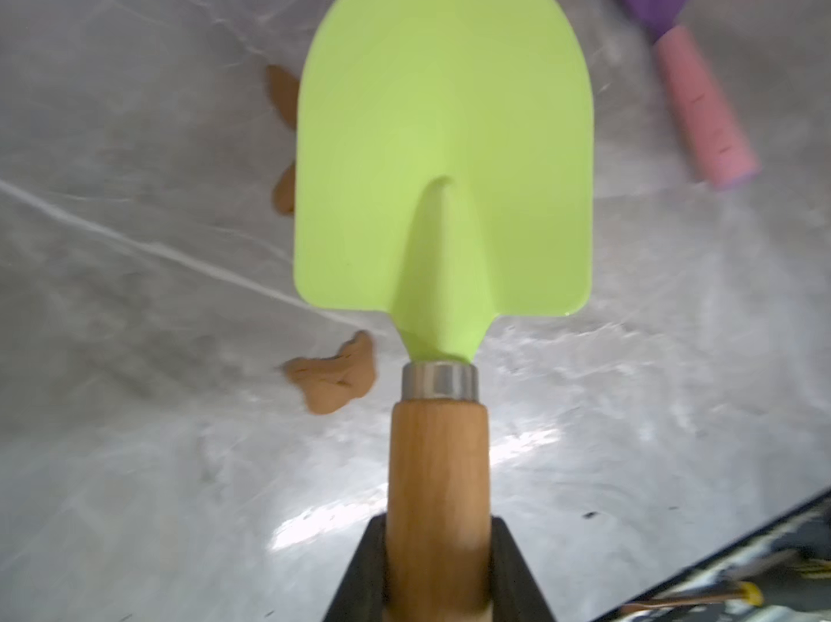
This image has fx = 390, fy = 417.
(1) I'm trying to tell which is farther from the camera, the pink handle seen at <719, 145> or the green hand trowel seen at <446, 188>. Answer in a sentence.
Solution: Between the green hand trowel seen at <446, 188> and the pink handle seen at <719, 145>, the one that lies farther from the camera is the pink handle.
